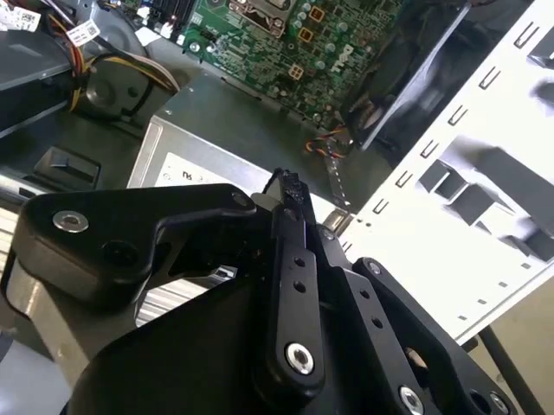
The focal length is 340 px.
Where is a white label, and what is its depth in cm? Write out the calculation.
Location: (85, 32)
Edges: (71, 40), (96, 26)
Apparent span = sqrt((96 - 71)^2 + (40 - 26)^2) = 29 px
Physical span: about 2.4 cm
Distance = focal length * physical span / apparent span = 340 * 2.4 / 29 = 28.1 cm
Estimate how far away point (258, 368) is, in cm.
6.2
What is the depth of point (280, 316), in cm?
7.0
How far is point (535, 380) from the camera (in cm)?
200.9
